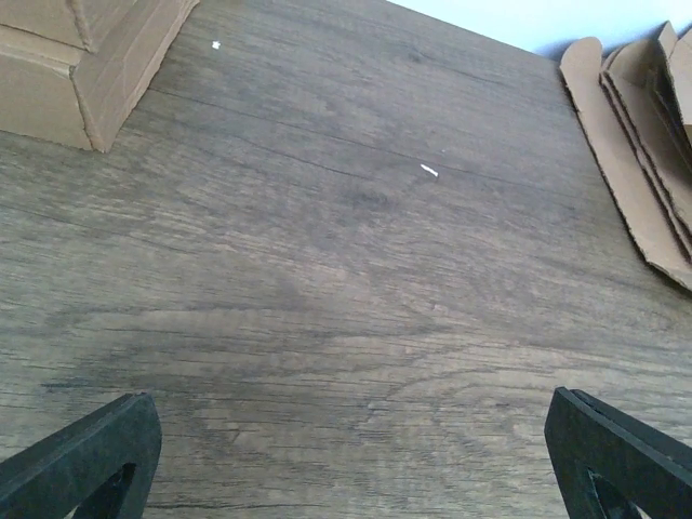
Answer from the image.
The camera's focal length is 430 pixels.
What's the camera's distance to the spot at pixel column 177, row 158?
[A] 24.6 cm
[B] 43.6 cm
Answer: A
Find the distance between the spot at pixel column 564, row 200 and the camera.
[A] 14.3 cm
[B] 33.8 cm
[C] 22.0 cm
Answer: B
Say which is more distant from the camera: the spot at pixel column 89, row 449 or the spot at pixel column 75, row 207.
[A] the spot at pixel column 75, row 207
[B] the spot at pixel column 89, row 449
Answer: A
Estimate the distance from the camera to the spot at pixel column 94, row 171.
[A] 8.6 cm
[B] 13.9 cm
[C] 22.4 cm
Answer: C
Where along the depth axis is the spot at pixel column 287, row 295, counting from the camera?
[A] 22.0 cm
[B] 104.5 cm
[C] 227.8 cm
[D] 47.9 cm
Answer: A
